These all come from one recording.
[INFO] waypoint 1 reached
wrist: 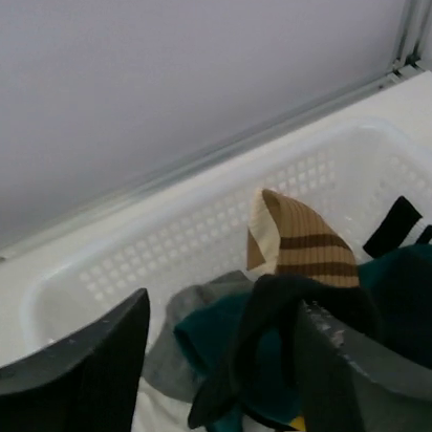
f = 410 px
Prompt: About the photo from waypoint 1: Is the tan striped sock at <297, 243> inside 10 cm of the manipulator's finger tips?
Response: nope

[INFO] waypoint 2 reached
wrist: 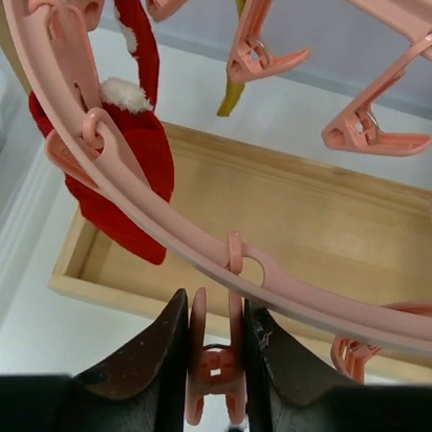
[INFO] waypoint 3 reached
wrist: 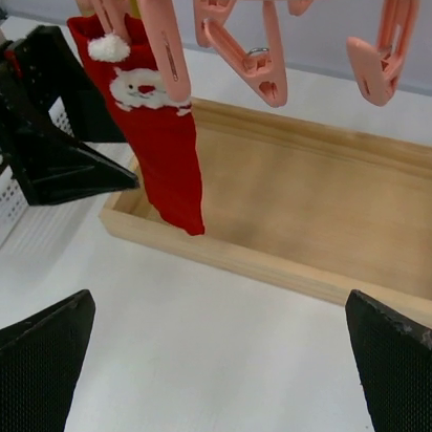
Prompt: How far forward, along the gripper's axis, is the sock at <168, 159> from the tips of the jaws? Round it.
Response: 19 cm

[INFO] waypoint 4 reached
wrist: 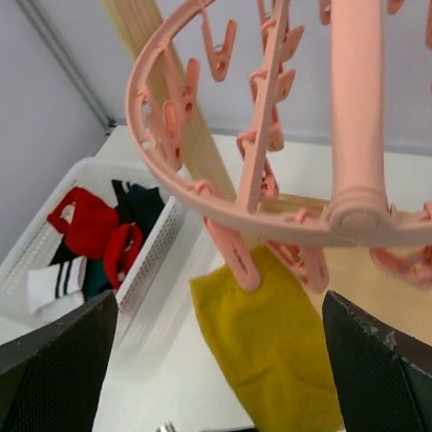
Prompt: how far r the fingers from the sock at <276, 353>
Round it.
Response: 13 cm

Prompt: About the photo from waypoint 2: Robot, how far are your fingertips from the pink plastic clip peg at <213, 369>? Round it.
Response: 3 cm

